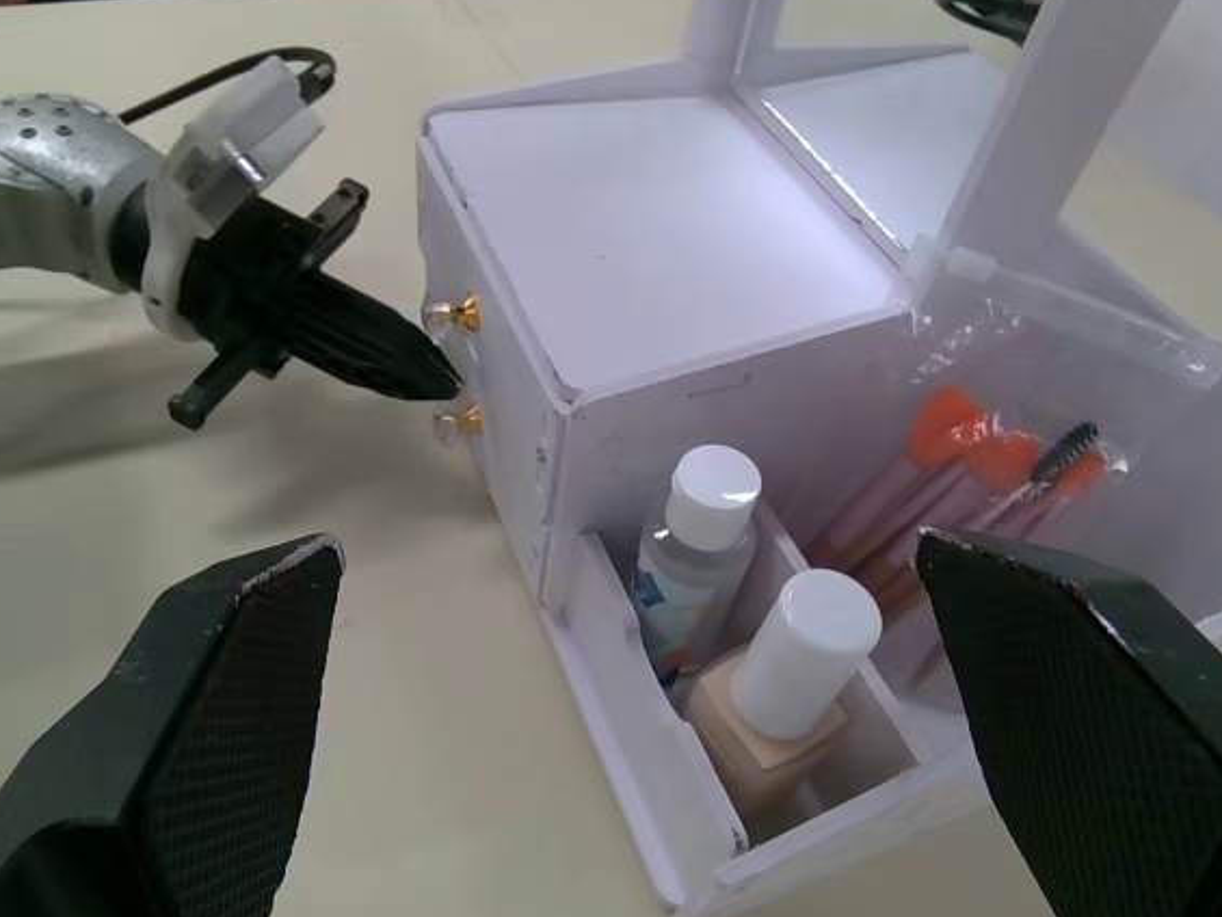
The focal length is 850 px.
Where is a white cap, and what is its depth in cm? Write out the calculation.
Position in the image: (820, 628)
Endpoints: (762, 624), (845, 684)
Apparent size = sqrt((845 - 762)**2 + (684 - 624)**2) = 102 px
Real size ~ 2.3 cm
Distance = focal length * real size / apparent size = 850 * 2.3 / 102 = 19.2 cm
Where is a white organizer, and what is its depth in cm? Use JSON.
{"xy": [686, 284], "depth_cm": 26.5}
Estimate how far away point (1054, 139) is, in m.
0.217
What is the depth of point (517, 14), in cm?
66.6
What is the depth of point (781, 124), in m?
0.322
